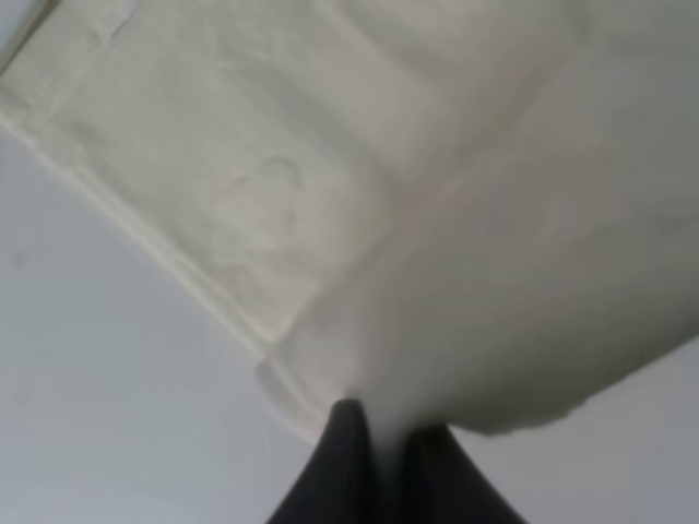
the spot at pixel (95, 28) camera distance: 0.216m.
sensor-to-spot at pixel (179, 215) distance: 0.218m.
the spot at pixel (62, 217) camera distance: 0.218m.
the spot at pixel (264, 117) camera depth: 0.217m.
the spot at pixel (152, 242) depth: 0.217m.
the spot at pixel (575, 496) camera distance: 0.218m.
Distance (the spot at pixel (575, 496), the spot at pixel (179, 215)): 0.158m.
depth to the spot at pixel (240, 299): 0.219m.
